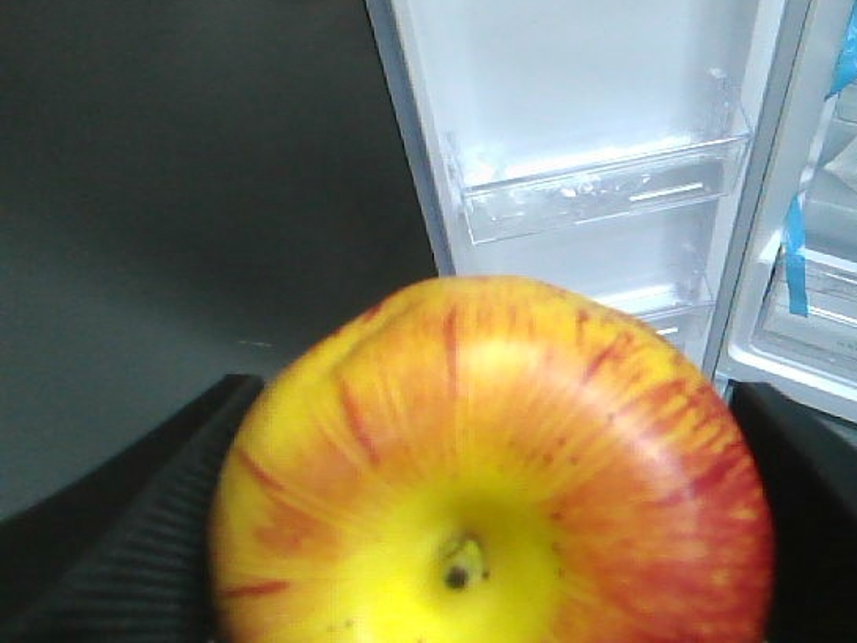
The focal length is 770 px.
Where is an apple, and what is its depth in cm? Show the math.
Pixel: (494, 462)
Endpoints: (227, 459), (750, 459)
Apparent span = 750 - 227 = 523 px
True span ~ 6.3 cm
Distance from the camera = focal length * true span / apparent span = 770 * 6.3 / 523 = 9.3 cm
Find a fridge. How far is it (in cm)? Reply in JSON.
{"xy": [708, 109], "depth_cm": 75.5}
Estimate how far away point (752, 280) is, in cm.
110.2
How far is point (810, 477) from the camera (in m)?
0.090
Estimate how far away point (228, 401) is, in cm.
10.4
